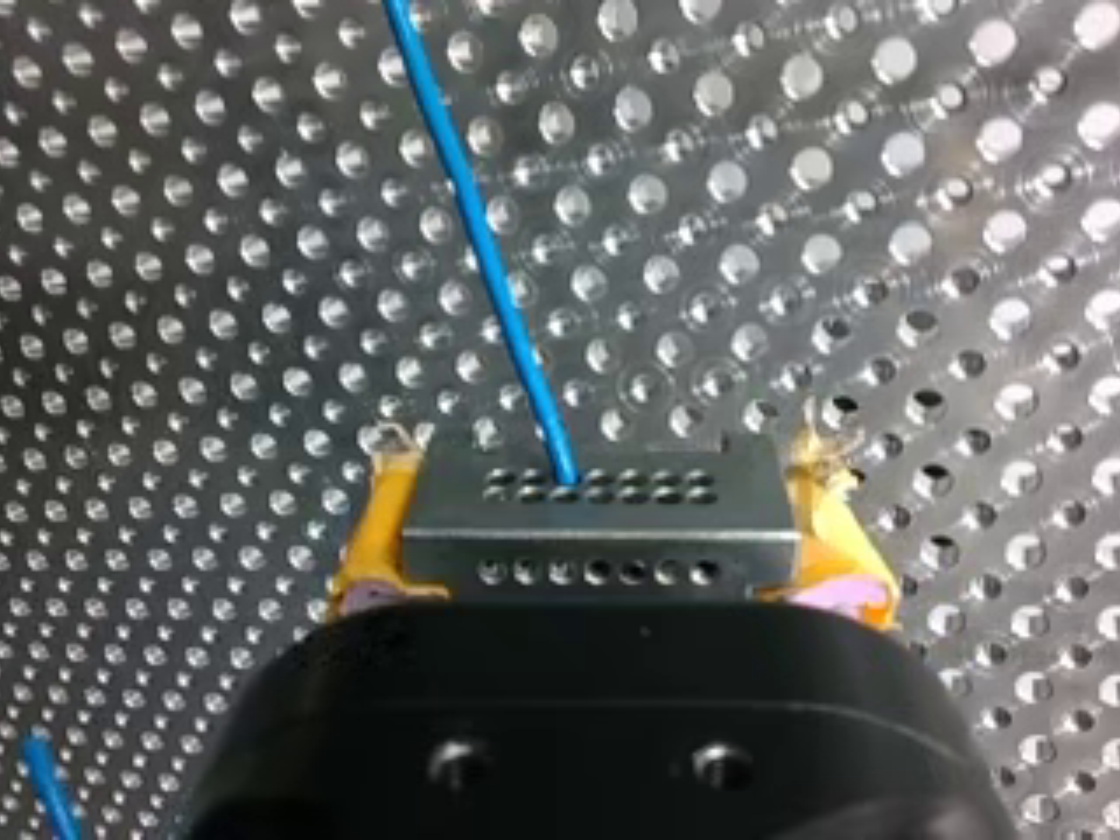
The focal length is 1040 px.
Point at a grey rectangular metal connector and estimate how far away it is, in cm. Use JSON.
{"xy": [673, 523], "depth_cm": 11.1}
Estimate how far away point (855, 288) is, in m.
0.25
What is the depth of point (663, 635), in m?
0.08
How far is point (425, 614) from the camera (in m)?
0.09
